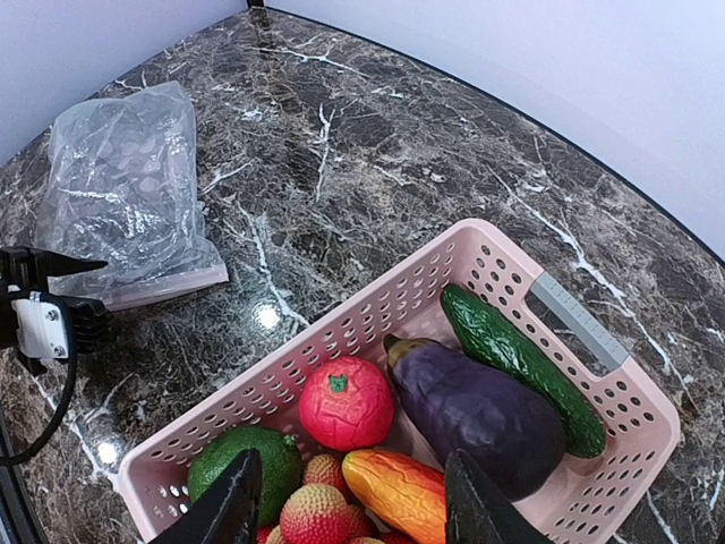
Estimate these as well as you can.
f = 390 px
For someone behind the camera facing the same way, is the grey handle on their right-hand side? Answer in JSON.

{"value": "yes"}

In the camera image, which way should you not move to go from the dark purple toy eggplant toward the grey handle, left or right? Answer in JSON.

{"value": "left"}

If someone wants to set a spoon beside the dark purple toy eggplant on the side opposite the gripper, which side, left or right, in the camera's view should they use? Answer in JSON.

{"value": "right"}

